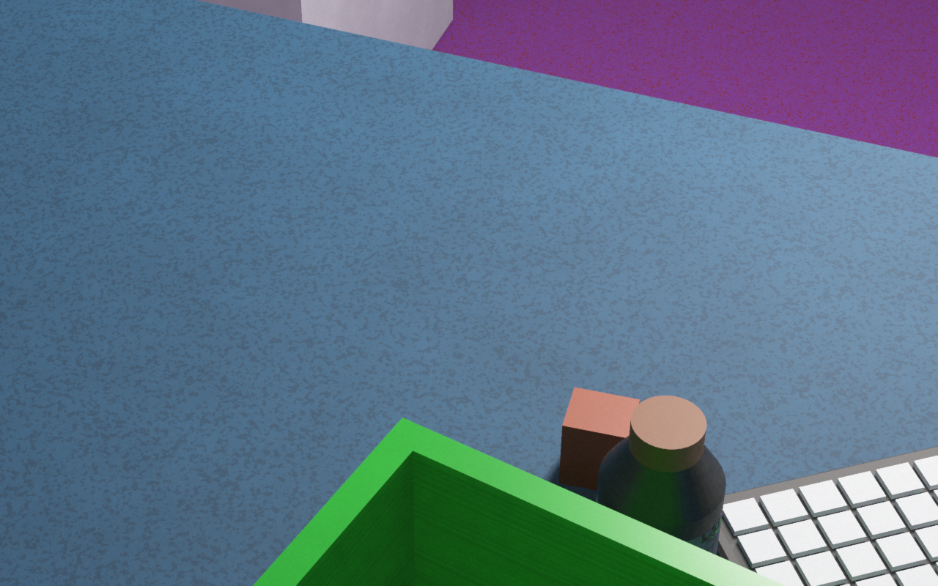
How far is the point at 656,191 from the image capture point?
101.1 centimetres

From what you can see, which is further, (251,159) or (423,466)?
(251,159)

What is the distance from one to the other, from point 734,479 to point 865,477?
0.196ft

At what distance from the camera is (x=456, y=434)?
869 millimetres

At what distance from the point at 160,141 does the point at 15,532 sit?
295 mm

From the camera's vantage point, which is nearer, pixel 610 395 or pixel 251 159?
pixel 610 395

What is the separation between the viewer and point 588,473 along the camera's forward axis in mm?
837

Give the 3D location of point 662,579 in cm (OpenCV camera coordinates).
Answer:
(6.3, 9.3, 59.4)

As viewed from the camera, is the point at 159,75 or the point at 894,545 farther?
the point at 159,75

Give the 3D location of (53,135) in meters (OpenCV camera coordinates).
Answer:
(-0.236, -0.090, 1.045)

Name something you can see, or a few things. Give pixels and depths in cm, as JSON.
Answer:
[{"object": "bottle", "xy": [666, 473], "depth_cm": 72.5}]

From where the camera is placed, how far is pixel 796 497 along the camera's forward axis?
81.7 centimetres

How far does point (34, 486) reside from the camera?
84.2 centimetres

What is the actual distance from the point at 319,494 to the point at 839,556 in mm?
234

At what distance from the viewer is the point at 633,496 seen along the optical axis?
2.396 ft

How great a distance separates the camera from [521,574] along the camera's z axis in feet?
2.079

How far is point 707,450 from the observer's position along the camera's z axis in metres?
0.742
